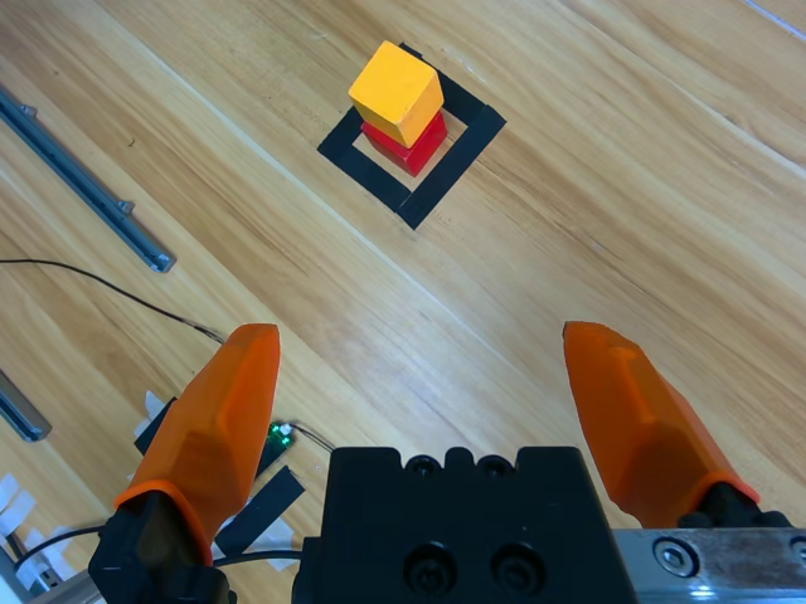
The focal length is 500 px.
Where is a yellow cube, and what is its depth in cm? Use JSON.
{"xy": [396, 93], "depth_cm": 28.9}
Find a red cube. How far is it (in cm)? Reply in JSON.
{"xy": [412, 160], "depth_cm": 34.0}
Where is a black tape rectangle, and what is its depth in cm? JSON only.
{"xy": [281, 491], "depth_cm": 38.0}
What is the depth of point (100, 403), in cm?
41.6
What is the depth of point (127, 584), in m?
0.073
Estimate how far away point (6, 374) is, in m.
0.435
